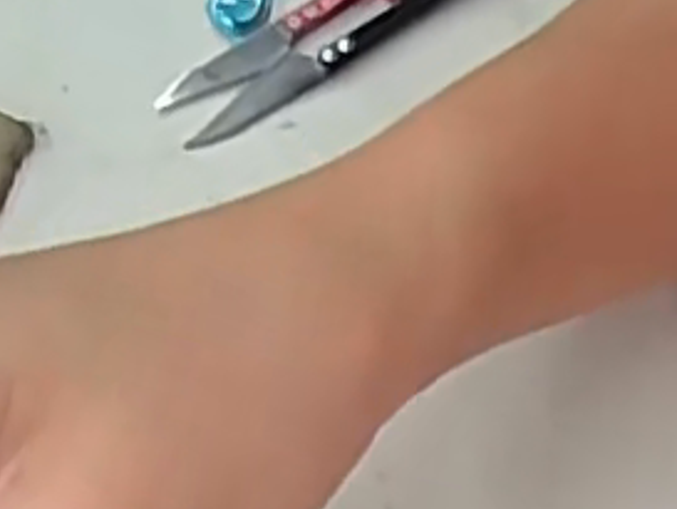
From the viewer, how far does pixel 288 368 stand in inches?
8.06

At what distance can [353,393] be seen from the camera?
0.691 feet

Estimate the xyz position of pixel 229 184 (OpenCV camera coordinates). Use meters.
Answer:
(-0.026, -0.017, 0.349)

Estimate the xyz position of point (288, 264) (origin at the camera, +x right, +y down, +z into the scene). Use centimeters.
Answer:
(-0.7, 0.1, 20.9)

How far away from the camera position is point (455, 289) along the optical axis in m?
0.23

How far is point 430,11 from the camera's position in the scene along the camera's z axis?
0.37m

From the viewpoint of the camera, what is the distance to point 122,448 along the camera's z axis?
0.618 ft

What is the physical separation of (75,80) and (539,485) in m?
0.15

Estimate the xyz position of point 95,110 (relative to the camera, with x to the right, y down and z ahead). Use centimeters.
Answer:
(-6.0, -3.5, 35.4)

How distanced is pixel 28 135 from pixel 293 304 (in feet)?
0.53

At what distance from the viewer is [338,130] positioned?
0.36m

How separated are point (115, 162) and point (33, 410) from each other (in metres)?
0.16

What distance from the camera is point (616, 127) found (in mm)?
269

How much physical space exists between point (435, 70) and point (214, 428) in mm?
185

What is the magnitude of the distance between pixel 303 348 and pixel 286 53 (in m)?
0.17

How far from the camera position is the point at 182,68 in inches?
14.24

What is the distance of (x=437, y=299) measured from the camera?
223 mm
